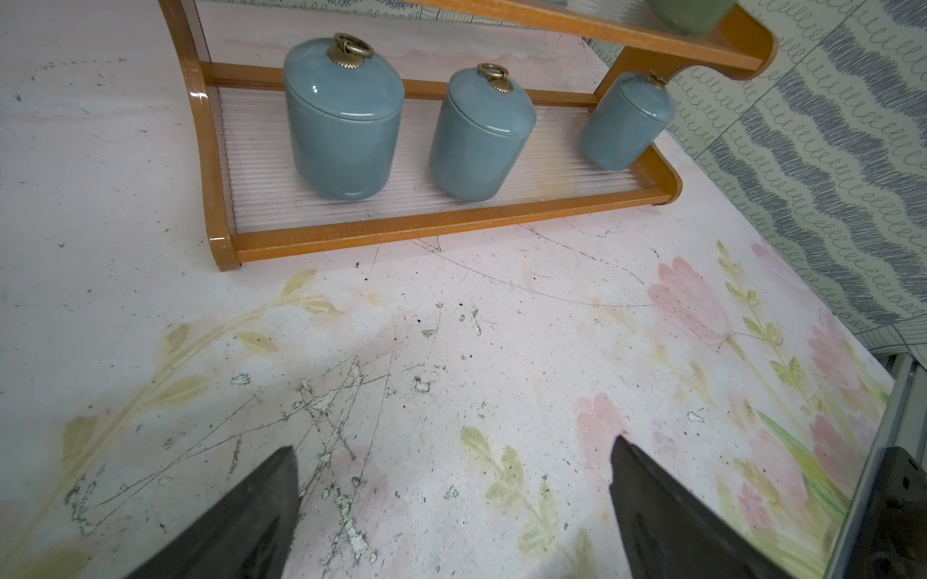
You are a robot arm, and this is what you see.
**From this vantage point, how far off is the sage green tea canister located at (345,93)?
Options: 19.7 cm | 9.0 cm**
19.7 cm

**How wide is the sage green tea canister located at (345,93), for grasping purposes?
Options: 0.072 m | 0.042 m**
0.072 m

